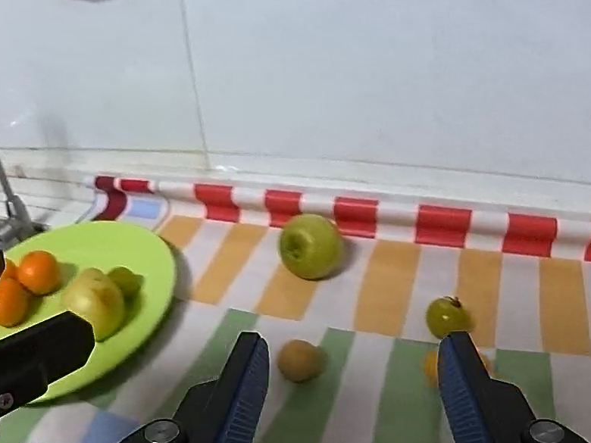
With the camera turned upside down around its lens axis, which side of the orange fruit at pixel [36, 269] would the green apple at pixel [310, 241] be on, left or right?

left

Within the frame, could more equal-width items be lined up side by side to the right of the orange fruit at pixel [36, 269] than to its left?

yes

